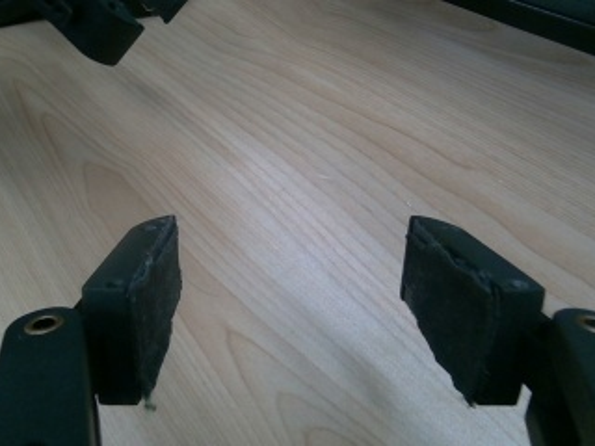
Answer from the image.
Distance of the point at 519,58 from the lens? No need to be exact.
Maybe 0.23m.
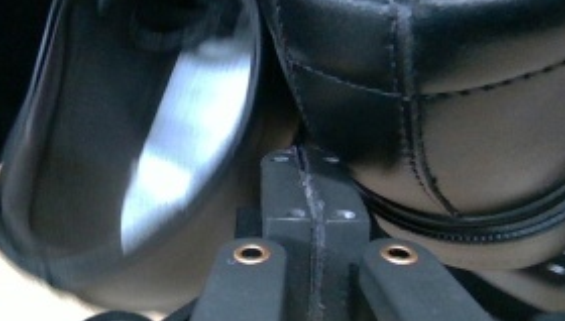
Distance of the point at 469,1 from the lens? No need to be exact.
Maybe 0.06m.
